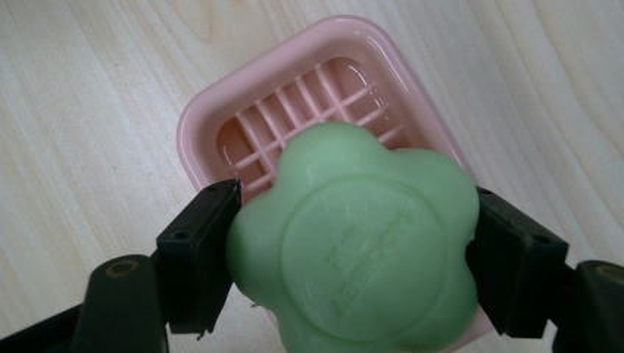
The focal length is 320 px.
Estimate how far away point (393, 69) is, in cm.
10.9
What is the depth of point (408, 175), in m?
0.07
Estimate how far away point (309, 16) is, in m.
0.14
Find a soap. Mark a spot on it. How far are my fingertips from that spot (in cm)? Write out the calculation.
Where the fingertips would meet: pixel (336, 194), depth ≈ 11.2 cm
Soap: pixel (348, 240), depth ≈ 6.9 cm
Forward = object depth - fingertip depth = 6.9 - 11.2 = -4.3 cm
Right of the fingertips ≈ -0.1 cm
Down from the fingertips ≈ 0.7 cm
Distance = √(forward² + right² + down²) = √((-4.3)² + (-0.1)² + 0.7²) = 4.4 cm
